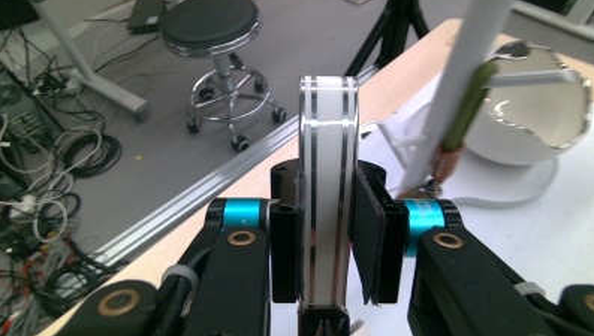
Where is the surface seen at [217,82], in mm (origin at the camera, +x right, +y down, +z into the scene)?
(-320, -344, 1304)

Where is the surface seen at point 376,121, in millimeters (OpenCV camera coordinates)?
(112, -66, 462)

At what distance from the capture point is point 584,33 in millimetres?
1570

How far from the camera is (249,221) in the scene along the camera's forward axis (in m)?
0.08

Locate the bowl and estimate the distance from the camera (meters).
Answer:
(537,105), 0.372 meters

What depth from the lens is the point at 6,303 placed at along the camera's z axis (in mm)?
923

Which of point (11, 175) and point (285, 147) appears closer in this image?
point (285, 147)

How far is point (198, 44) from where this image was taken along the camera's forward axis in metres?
0.92

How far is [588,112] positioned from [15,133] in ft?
5.24

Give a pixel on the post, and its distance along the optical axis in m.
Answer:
(455, 73), 0.192 m

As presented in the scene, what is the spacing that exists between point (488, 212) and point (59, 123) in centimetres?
154.2

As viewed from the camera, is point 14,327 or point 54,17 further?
point 54,17

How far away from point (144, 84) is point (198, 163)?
0.59 m

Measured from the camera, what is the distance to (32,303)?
3.008 feet

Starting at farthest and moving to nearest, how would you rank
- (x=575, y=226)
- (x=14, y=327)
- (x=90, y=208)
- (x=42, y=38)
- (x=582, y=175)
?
(x=42, y=38) → (x=90, y=208) → (x=14, y=327) → (x=582, y=175) → (x=575, y=226)

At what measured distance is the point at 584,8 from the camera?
1.56 m

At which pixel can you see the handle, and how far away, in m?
[328, 209], 0.086 m

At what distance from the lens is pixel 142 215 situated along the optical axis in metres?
1.09

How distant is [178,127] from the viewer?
52.05 inches

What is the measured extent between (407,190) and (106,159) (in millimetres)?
1257
